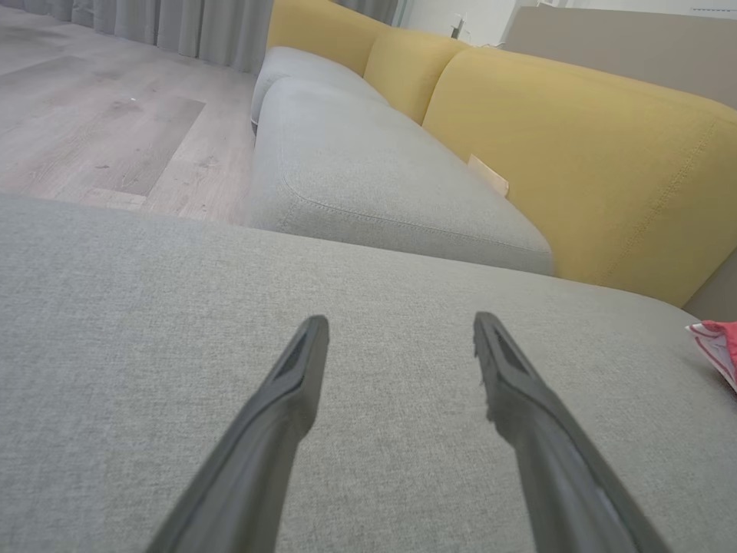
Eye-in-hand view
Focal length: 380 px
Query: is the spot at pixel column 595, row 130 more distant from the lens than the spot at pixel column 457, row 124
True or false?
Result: false
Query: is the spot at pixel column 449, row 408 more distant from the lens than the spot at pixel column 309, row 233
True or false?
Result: false
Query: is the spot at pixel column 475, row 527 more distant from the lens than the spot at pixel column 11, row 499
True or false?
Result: true
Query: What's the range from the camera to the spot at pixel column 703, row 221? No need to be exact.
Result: about 625 mm
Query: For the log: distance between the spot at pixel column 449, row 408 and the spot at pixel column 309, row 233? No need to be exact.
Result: about 391 mm
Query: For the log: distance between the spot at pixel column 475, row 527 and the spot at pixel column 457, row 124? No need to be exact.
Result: about 1315 mm
